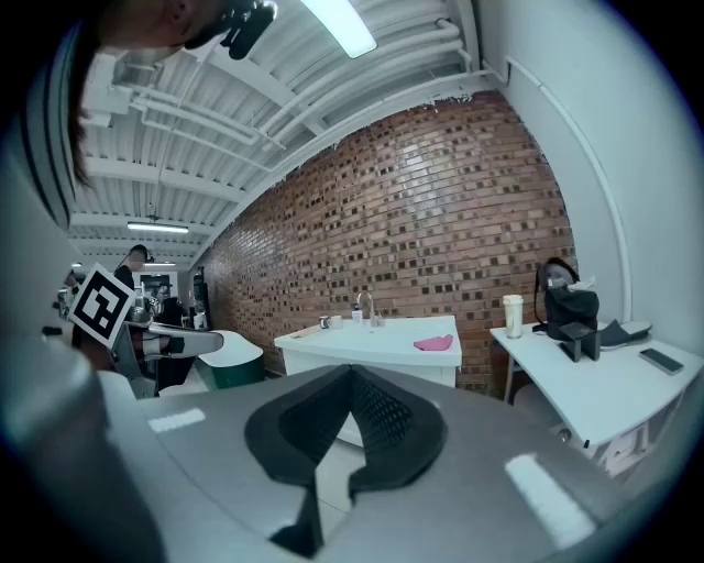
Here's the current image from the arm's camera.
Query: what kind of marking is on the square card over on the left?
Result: a blocky black and white marker pattern
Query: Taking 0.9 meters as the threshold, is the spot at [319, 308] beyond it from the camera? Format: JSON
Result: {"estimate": true}
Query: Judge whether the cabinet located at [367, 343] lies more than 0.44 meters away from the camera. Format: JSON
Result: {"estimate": true}
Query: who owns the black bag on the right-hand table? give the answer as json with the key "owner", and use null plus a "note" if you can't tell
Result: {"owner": null, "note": "can't tell from the photo"}
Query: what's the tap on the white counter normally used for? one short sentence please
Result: it's used to run water for washing things.
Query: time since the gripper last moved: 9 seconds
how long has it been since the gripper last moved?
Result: 9 seconds
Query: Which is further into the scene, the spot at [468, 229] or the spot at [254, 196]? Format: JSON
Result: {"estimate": "spot at [254, 196]"}
